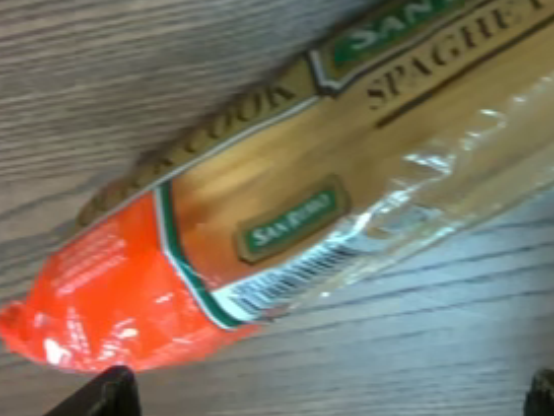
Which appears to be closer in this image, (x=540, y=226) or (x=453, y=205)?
(x=453, y=205)

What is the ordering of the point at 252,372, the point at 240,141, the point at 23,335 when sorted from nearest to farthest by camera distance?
the point at 240,141 → the point at 23,335 → the point at 252,372

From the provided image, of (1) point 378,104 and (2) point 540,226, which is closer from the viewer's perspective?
(1) point 378,104

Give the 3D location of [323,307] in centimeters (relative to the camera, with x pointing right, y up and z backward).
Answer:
(1.8, -3.6, -24.4)

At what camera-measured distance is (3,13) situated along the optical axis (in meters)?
0.209

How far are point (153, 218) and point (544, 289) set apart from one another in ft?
0.435

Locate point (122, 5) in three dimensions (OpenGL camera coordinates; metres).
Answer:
(-0.046, 0.061, -0.199)

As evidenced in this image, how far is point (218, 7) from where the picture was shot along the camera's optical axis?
0.631 ft

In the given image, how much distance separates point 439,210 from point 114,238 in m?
0.087

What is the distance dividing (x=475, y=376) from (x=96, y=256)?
146 millimetres

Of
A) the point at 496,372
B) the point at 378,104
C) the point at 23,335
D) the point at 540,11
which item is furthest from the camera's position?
the point at 496,372

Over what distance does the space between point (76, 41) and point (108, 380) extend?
5.77 inches

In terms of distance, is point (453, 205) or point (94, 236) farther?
point (94, 236)

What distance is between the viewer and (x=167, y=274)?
174 mm

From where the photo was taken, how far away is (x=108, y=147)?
22.8 centimetres

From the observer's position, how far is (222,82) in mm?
205

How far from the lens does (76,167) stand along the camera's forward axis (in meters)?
0.235

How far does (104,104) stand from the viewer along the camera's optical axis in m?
0.219

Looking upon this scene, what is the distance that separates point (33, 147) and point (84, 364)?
0.084 metres

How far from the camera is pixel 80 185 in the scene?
23.9cm

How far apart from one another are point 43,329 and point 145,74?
82mm

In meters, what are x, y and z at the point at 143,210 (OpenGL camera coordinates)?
(-0.035, 0.000, -0.179)

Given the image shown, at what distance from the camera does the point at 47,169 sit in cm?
23.9
